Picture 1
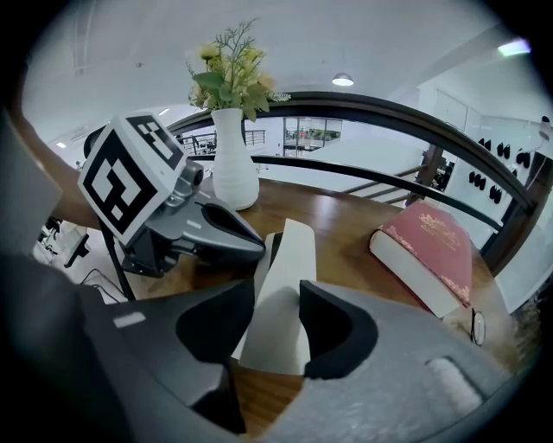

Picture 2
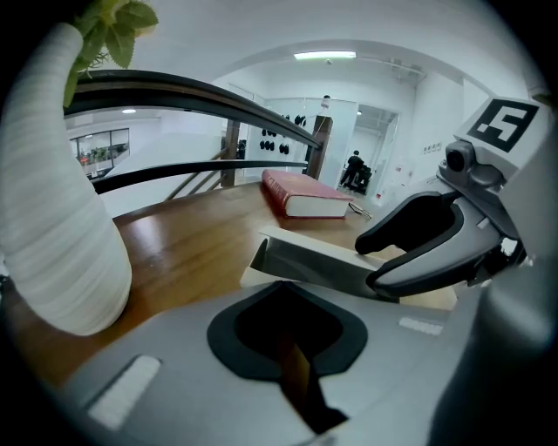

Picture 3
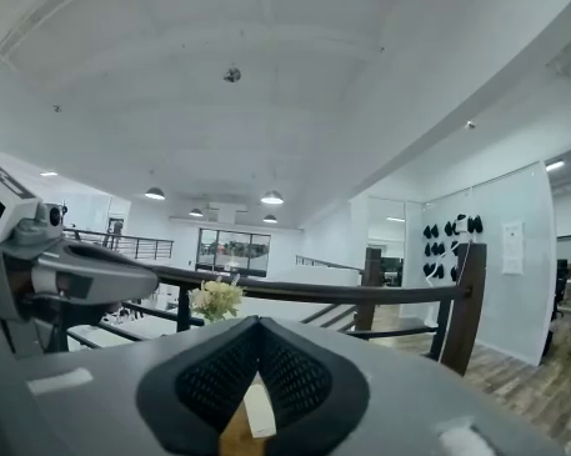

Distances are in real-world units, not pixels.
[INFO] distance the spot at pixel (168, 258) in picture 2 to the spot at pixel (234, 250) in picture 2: 8.0 cm
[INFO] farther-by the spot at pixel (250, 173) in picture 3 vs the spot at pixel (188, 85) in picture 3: 256.1 cm
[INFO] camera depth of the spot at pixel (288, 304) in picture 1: 9.9 cm
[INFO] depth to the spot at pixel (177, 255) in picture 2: 12.8 cm
